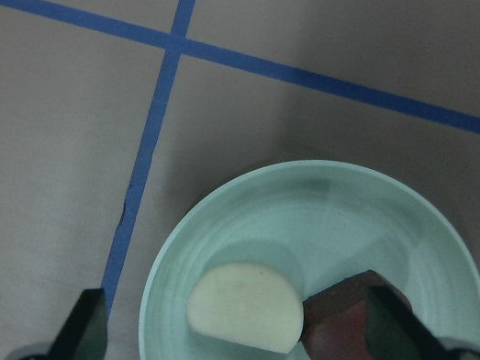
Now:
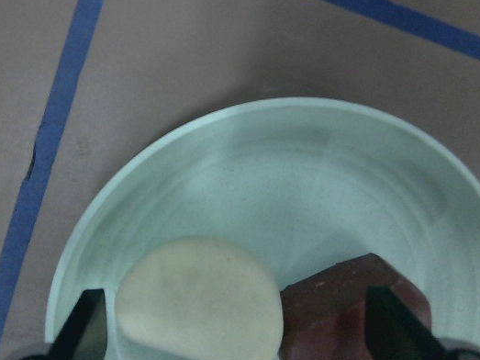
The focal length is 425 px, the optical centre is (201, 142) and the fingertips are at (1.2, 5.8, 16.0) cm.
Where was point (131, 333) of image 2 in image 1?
[198, 328]
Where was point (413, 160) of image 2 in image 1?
[392, 199]
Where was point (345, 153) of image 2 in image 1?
[343, 196]
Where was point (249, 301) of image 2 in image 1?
[277, 301]
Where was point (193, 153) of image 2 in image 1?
[233, 202]
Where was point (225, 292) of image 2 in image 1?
[260, 295]
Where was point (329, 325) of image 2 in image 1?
[339, 319]
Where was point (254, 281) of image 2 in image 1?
[280, 287]
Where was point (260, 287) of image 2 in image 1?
[284, 291]
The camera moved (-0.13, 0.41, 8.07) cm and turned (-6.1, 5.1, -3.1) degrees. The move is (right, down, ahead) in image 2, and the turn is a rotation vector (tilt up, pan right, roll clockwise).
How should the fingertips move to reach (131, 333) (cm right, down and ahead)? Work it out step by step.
Match in image 1: (198, 328)
Lens distortion: small
Corrected for the turn = (198, 328) rotated by (6.1, -5.1, 3.1) degrees = (152, 276)
Parallax in y = 276 − 333 = -57 px
Pixels from centre = 276 − 142 = 134 px
Depth = (focal length × move down − pixels from centre × move ahead) / parallax = (425 × 0.41 − 134 × 8.07) / (-57) = (174.25 − 1081.38) / (-57) = -907.13 / (-57) = 15.9 cm
Right of the camera = (x − centre x) × depth / focal length = (131 − 201) × 15.9 / 425 = -2.6 cm
Down from the camera = (y − centre y) × depth / focal length = (333 − 142) × 15.9 / 425 = 7.1 cm
From the fingertips = (right, down, depth) − fingertips = (-2.6, 7.1, 15.9) − (1.2, 5.8, 16.0) = (-3.8, 1.3, -0.1) cm
Between the fingers? maybe
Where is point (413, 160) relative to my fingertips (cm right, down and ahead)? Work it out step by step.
Match in image 1: (392, 199)
Lens distortion: small
Corrected for the turn = (392, 199) rotated by (6.1, -5.1, 3.1) degrees = (345, 161)
Parallax in x = 345 − 413 = -68 px
Pixels from centre = 345 − 201 = 144 px
Depth = (focal length × move right − pixels from centre × move ahead) / parallax = (425 × (-0.13) − 144 × 8.07) / (-68) = (-55.25 − 1162.08) / (-68) = -1217.33 / (-68) = 17.9 cm
Right of the camera = (x − centre x) × depth / focal length = (413 − 201) × 17.9 / 425 = 8.9 cm
Down from the camera = (y − centre y) × depth / focal length = (160 − 142) × 17.9 / 425 = 0.8 cm
From the fingertips = (right, down, depth) − fingertips = (8.9, 0.8, 17.9) − (1.2, 5.8, 16.0) = (7.7, -5.0, 1.9) cm
Between the fingers? no
